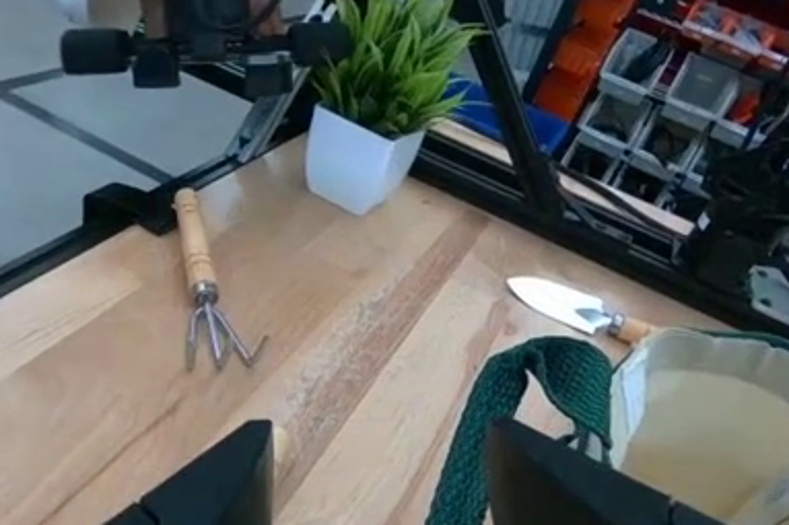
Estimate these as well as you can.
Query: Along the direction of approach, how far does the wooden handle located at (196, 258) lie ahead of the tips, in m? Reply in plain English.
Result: The along-axis distance from the fingertips to the wooden handle located at (196, 258) works out to 0.284 m.
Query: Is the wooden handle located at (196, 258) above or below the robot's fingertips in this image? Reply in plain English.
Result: The wooden handle located at (196, 258) appears above the robot's fingertips in the image.
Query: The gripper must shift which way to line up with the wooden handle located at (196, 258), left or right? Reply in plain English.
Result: In the photo, the wooden handle located at (196, 258) is found to the left of the gripper.
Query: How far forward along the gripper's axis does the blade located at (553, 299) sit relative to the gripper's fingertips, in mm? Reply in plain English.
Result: Depth-wise, along the approach, the blade located at (553, 299) lies in front of the fingers by 361 mm.
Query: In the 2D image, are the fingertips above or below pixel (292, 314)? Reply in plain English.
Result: In the 2D image, the fingertips are below pixel (292, 314).
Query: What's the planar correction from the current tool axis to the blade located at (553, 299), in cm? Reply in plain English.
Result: The alignment correction needed for the blade located at (553, 299) in the tool frame is 15.9 cm to the right and 8.9 cm down.
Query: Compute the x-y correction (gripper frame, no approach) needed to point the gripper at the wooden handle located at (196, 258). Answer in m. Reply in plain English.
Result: In the gripper's own frame, pointing the fingers straight at the wooden handle located at (196, 258) calls for a shift of 0.079 m to the left and 0.040 m down.
